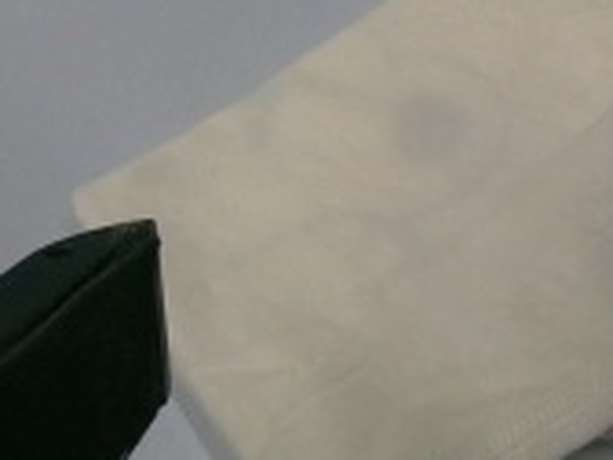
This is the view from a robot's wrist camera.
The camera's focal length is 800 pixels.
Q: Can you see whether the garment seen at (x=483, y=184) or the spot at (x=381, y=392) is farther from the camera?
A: The garment seen at (x=483, y=184)
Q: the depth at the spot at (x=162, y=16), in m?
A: 0.283m
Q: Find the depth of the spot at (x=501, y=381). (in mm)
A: 163mm
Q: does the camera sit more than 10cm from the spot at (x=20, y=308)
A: No
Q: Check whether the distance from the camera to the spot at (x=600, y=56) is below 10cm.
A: No
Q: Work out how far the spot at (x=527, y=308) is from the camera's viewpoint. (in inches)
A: 6.9in
